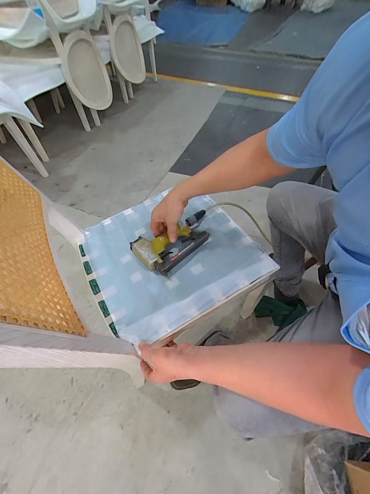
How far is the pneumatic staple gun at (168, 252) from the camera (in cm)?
61.8
